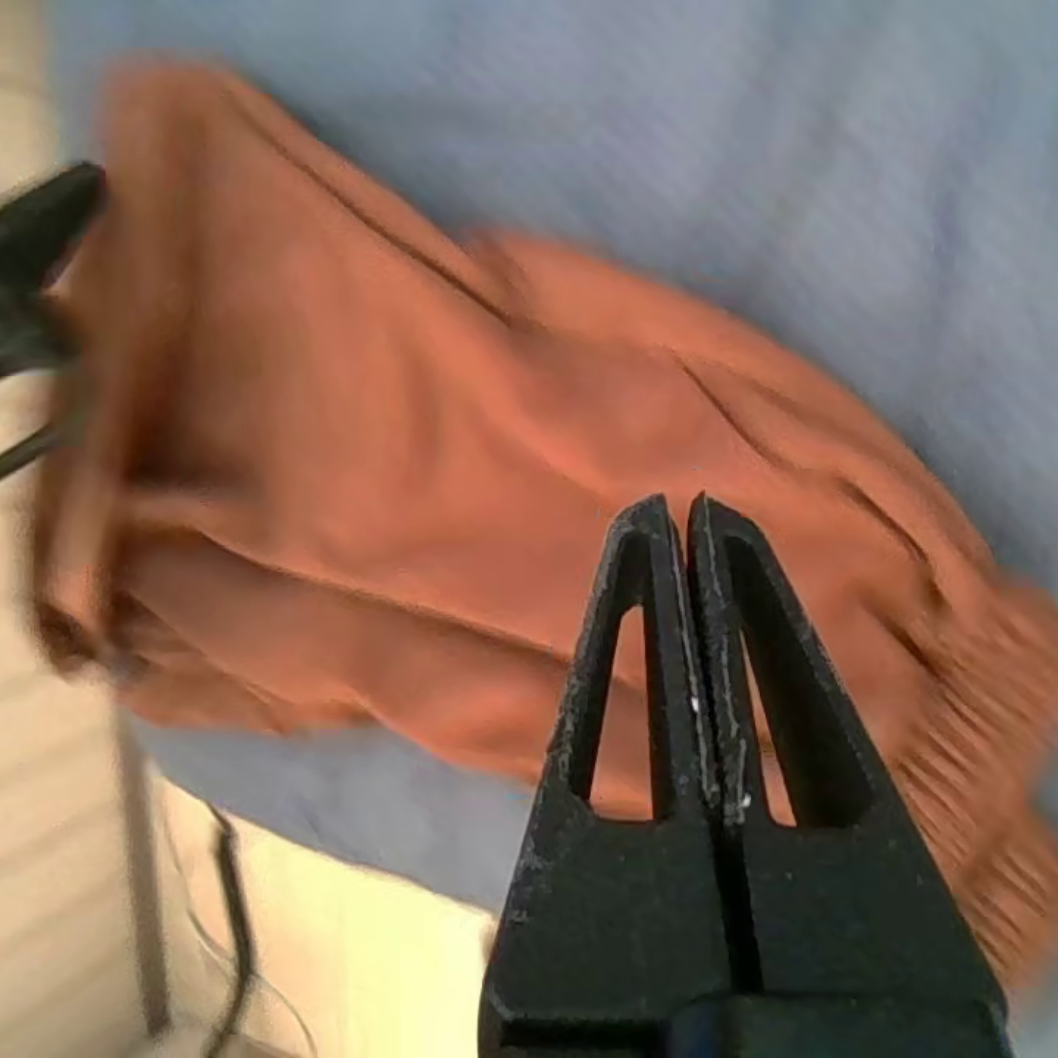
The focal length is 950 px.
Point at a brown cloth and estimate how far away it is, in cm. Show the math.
Pixel: (394, 398)
Edges: (507, 775), (656, 284)
Span in pixels = √((656 − 507)² + (775 − 284)²) = 513 px
Real span ≈ 19.2 cm
Depth = focal length × real span ÷ span in pixels = 950 × 19.2 ÷ 513 = 35.6 cm
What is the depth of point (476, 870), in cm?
42.8
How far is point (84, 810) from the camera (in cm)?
143.2
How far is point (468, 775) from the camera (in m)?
0.408
